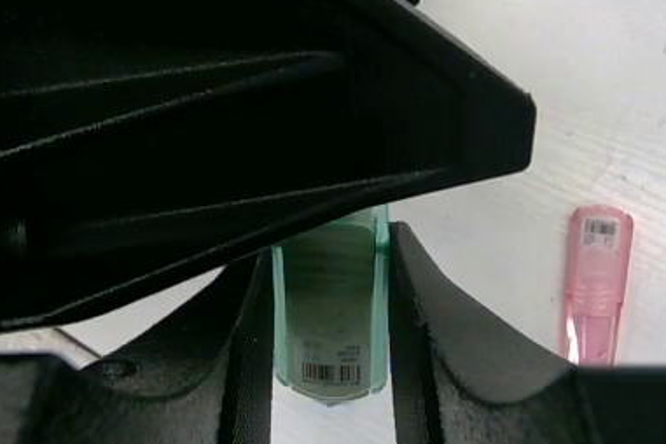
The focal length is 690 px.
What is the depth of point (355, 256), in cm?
13.9
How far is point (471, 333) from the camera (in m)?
0.089
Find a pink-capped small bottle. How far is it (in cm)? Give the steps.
Location: (600, 231)
Opposite edges: (564, 282), (625, 289)
Apparent span = √((625 - 564)² + (289 - 282)²) = 61 px
Physical span ≈ 2.6 cm
Distance from the camera = focal length × physical span / apparent span = 690 × 2.6 / 61 = 29.4 cm
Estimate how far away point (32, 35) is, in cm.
8.0
